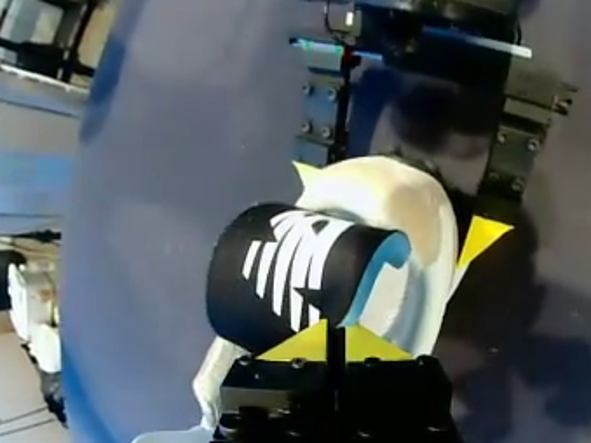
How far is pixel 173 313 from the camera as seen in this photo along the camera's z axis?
1.054 ft

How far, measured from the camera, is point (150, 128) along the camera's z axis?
33.5 cm

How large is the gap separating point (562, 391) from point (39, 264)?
100.93 inches

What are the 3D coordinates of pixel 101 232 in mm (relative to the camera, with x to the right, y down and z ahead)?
(-220, 17, 376)

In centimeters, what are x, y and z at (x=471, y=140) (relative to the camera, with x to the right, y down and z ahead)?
(10.7, -4.8, 20.1)

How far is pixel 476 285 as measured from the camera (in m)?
0.202

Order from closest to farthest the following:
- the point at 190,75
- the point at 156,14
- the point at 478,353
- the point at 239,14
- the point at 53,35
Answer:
the point at 478,353, the point at 239,14, the point at 190,75, the point at 156,14, the point at 53,35

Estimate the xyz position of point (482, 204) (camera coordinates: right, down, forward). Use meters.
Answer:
(0.083, -0.006, 0.150)

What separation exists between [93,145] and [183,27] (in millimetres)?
181

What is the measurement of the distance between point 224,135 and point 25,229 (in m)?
0.707

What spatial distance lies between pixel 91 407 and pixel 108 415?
4.9 cm

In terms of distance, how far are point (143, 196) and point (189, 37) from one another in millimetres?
160

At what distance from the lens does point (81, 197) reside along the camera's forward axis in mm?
402

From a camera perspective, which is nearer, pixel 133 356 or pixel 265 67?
pixel 265 67

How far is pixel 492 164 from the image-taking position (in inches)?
5.64

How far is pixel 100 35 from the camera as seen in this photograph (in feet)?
5.784

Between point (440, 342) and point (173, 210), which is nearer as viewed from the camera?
point (440, 342)

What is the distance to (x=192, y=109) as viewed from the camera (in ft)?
1.008

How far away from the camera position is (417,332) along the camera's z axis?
147 mm

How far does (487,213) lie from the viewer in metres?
0.150

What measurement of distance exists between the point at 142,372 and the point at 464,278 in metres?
0.334

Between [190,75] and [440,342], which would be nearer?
[440,342]

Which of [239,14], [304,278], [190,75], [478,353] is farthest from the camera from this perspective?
[190,75]
